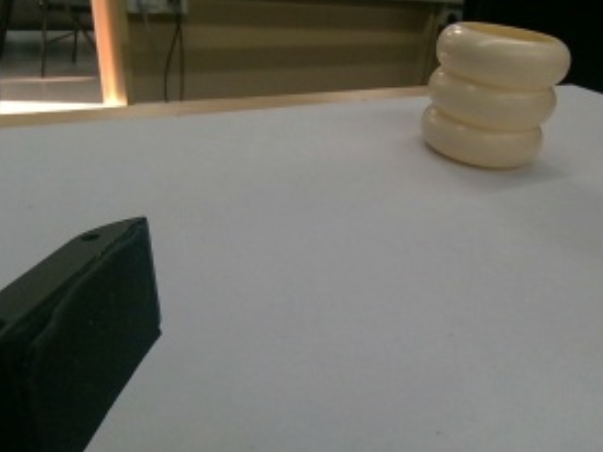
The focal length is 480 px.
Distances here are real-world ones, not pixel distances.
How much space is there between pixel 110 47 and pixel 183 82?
284mm

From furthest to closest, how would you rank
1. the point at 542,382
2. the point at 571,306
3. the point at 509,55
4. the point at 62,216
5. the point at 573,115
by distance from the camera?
the point at 573,115
the point at 509,55
the point at 62,216
the point at 571,306
the point at 542,382

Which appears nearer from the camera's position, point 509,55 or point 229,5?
point 509,55

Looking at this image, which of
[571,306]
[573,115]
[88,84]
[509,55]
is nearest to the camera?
[571,306]

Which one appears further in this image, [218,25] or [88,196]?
[218,25]

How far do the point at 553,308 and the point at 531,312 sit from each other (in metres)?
0.01

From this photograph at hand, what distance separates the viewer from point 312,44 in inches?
68.05

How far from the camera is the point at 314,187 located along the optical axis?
0.33m

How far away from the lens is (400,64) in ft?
6.38

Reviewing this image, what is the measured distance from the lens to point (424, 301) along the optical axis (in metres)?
0.23

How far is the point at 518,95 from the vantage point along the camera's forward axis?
0.34 m

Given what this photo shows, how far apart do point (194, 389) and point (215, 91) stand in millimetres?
1577

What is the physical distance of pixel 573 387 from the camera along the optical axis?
18.6cm

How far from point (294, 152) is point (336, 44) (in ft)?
5.02

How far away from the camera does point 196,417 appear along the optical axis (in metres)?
0.17

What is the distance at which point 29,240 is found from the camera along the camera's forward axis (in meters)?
0.25

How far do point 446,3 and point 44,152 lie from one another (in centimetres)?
183.8

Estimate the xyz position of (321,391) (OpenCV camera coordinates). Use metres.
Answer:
(0.008, 0.062, 0.178)

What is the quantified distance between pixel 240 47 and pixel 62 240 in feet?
4.89

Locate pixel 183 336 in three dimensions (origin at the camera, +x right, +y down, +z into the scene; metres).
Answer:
(-0.048, 0.045, 0.199)

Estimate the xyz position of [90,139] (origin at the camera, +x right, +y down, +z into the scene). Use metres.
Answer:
(-0.158, -0.066, 0.373)

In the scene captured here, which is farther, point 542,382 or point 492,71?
point 492,71

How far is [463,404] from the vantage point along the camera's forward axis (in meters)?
0.18
